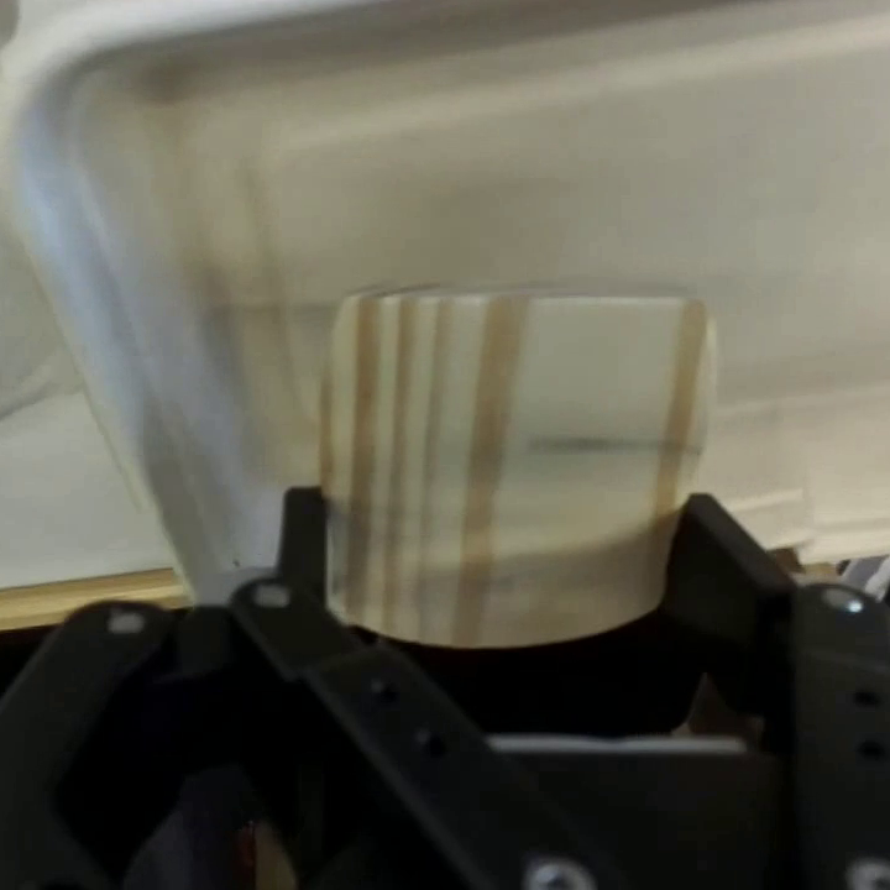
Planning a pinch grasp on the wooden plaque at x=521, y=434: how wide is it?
6.5cm
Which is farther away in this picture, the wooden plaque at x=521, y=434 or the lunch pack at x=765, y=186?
The lunch pack
